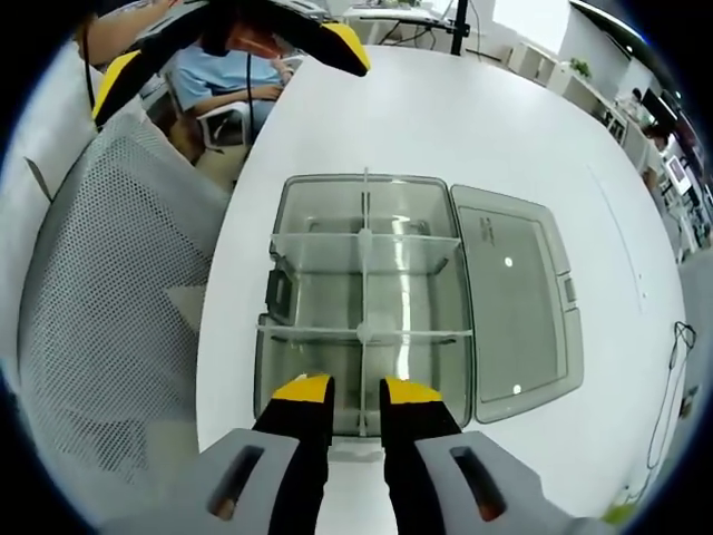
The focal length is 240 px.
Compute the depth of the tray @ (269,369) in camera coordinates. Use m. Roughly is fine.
About 0.12 m.
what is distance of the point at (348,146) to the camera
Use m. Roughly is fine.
Around 0.23 m.
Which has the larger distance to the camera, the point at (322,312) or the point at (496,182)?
I'd go with the point at (496,182).
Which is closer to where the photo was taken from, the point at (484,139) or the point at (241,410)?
That would be the point at (241,410).
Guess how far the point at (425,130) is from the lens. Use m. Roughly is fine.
0.25 m or so.
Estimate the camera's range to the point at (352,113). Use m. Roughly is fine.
I'd say 0.26 m.
